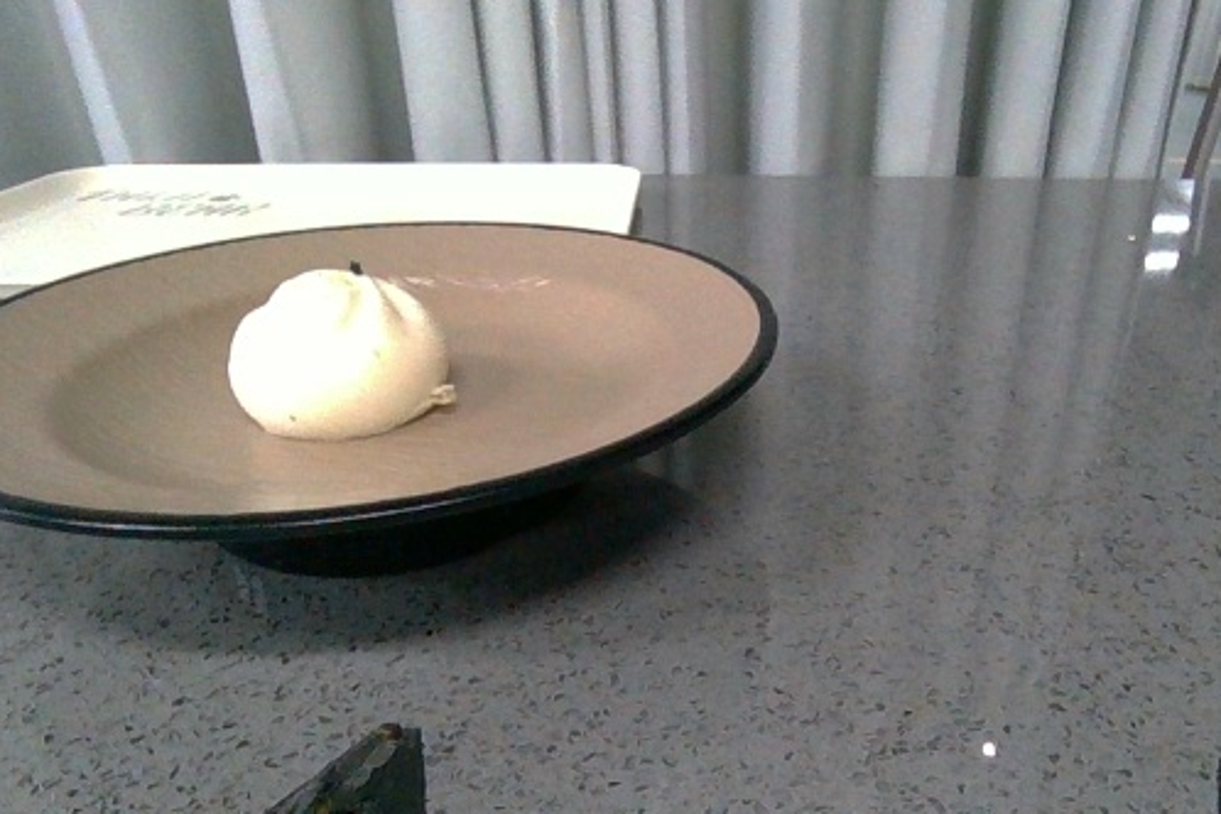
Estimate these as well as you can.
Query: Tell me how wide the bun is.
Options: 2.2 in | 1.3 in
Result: 2.2 in
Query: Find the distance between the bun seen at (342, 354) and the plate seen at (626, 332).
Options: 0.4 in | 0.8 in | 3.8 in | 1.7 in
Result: 3.8 in
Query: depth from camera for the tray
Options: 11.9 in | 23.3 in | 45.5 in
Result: 23.3 in
